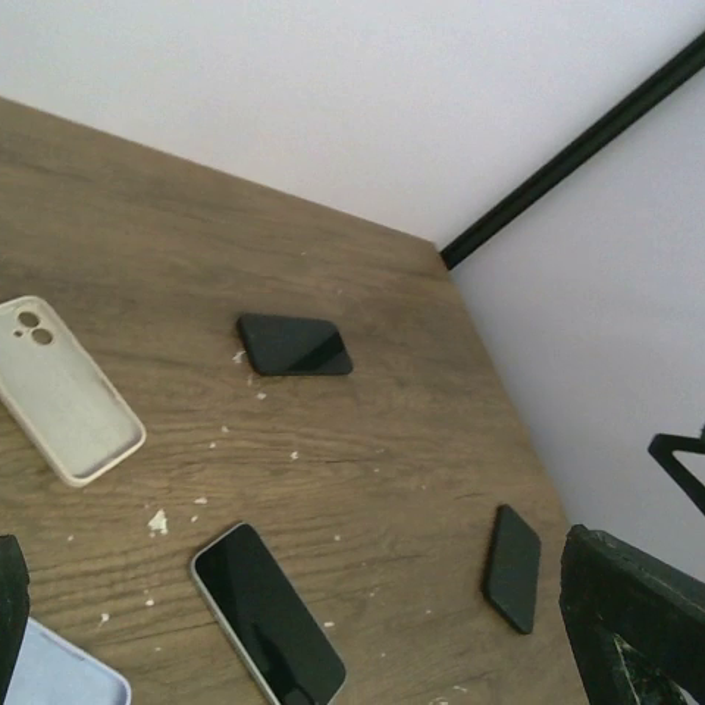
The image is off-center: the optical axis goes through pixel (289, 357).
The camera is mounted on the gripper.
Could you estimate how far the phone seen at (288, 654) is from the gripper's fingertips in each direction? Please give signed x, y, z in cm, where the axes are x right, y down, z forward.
(-0.1, 19.0, 33.8)

